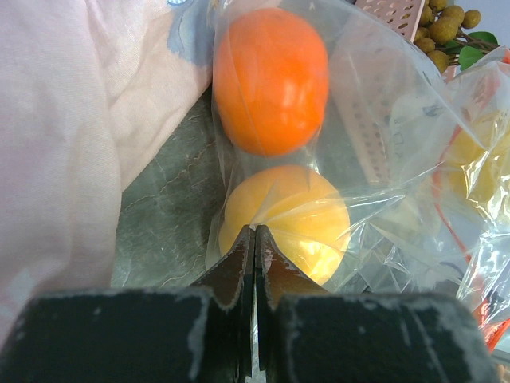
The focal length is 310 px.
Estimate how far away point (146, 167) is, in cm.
16.3
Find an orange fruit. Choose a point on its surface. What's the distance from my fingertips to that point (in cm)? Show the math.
Where the fingertips would meet: pixel (254, 231), depth ≈ 14.9 cm
Orange fruit: pixel (269, 68), depth ≈ 16.3 cm
Forward = object depth − fingertip depth = 16.3 − 14.9 = 1.4 cm
Right of the fingertips ≈ 0.8 cm
Down from the fingertips ≈ -8.4 cm
Straight-line distance = √(forward² + right² + down²) = √(1.4² + 0.8² + (-8.4)²) = 8.6 cm
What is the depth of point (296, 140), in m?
0.18
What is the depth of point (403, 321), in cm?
3.2
